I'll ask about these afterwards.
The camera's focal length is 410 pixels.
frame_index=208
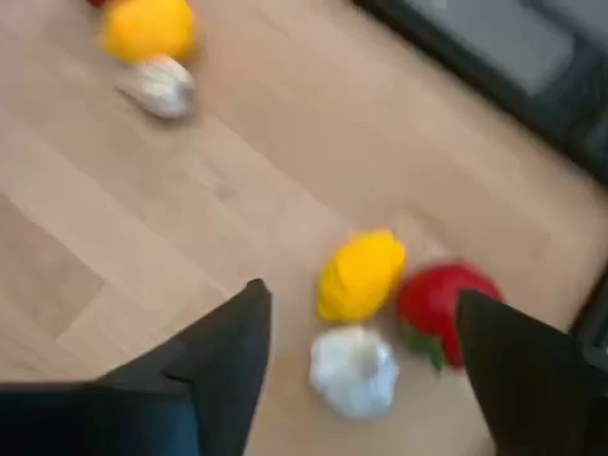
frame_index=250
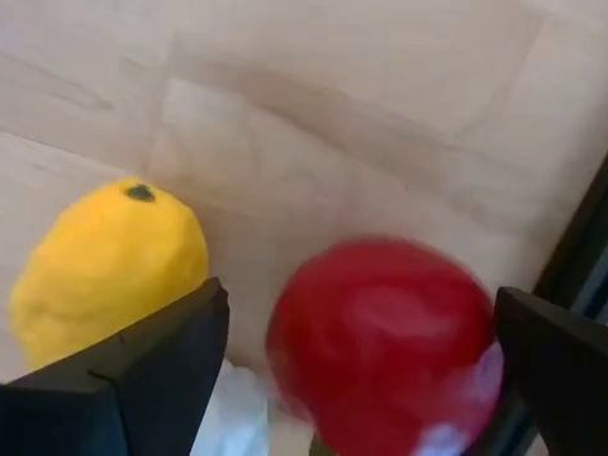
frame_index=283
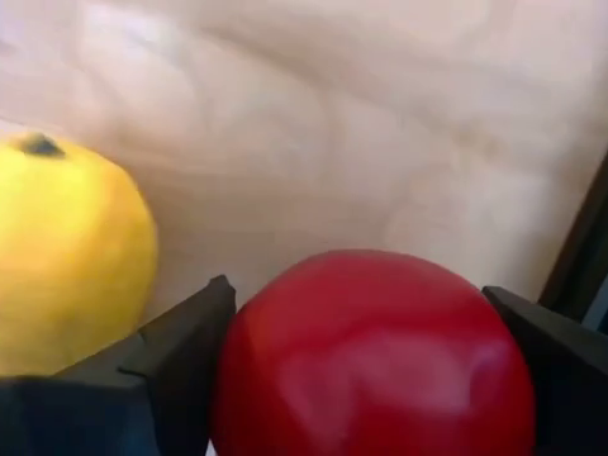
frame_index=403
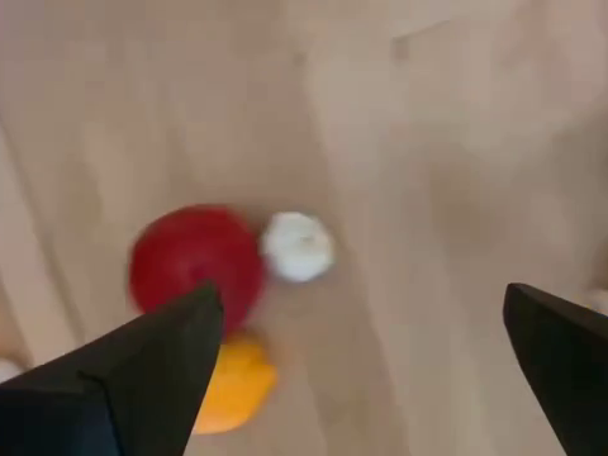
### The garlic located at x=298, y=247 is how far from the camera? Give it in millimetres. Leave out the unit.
200

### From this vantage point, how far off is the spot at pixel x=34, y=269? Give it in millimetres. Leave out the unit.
274

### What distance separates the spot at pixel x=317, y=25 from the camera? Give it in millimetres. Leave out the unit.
207

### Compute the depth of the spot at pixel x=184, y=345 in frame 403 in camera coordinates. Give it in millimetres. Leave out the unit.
83

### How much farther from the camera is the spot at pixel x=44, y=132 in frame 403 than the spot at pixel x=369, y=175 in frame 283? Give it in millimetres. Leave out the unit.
136

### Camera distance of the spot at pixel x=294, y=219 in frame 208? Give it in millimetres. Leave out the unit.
302

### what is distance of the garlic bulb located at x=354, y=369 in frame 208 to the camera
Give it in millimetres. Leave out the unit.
237

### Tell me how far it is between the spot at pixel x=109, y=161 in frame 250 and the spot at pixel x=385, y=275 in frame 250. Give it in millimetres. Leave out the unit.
96

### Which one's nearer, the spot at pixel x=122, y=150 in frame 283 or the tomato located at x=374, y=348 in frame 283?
tomato located at x=374, y=348 in frame 283

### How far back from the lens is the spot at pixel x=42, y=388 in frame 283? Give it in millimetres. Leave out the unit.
41

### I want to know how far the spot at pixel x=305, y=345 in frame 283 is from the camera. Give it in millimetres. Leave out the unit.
67

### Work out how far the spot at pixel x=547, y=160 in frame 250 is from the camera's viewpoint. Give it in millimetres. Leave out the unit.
143

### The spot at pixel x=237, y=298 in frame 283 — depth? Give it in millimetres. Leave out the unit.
132

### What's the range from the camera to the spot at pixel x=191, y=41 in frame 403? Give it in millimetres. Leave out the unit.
225

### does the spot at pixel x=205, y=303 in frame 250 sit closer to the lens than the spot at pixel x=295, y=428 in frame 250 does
yep

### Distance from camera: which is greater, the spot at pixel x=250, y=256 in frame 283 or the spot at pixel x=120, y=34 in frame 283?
spot at pixel x=250, y=256 in frame 283

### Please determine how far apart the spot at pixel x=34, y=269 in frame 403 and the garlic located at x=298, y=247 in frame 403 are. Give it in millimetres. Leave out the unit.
187

